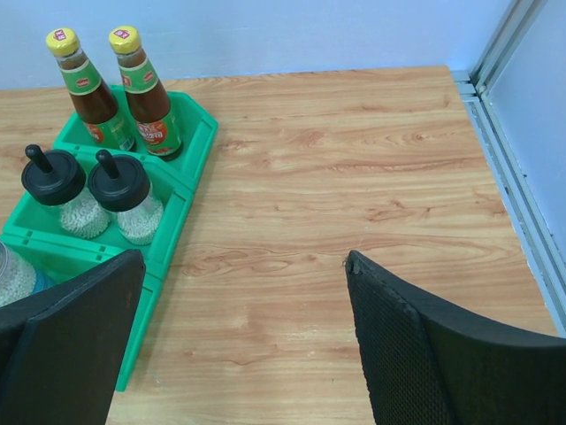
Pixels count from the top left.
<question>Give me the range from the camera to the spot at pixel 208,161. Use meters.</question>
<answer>0.547</answer>
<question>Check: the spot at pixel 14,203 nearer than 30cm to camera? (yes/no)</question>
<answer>no</answer>
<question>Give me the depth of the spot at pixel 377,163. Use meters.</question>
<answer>0.551</answer>
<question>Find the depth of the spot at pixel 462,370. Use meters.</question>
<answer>0.064</answer>
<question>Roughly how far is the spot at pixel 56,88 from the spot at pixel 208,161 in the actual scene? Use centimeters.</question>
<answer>31.8</answer>
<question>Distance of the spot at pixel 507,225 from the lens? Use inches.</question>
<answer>19.8</answer>
